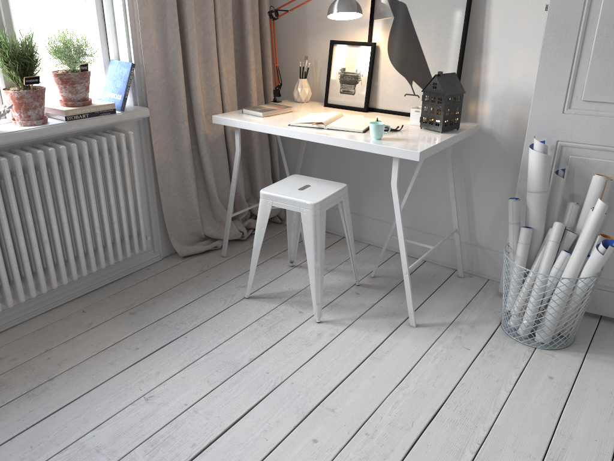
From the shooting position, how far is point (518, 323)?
2.18m

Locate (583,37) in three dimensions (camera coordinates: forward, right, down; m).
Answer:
(2.03, 1.06, -0.73)

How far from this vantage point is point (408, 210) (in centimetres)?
287

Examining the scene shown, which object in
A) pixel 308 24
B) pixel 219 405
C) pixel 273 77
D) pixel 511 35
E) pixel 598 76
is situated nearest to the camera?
pixel 219 405

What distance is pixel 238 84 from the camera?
2.94 meters

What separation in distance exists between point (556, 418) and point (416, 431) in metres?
0.50

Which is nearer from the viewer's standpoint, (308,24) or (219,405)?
(219,405)

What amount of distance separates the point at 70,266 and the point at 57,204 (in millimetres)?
286

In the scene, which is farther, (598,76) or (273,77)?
(273,77)

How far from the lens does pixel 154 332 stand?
2.24 metres

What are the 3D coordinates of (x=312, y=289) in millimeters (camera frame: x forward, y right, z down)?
(2294, 22, 263)

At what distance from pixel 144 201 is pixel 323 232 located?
103cm

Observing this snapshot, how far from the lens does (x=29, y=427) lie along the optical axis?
1.74m

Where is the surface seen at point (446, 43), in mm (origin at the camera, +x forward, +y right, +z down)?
(2414, 633, -840)

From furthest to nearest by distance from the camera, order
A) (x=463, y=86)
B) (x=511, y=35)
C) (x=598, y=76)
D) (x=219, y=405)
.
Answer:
(x=463, y=86) > (x=511, y=35) > (x=598, y=76) > (x=219, y=405)

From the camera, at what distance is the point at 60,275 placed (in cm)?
230

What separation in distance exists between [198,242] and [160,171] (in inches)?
18.3

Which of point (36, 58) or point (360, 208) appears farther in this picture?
point (360, 208)

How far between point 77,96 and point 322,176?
1.42m

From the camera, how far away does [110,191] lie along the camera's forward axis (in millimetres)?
2394

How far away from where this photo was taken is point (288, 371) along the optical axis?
202cm

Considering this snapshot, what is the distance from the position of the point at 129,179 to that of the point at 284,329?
0.99 meters

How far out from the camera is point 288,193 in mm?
2291
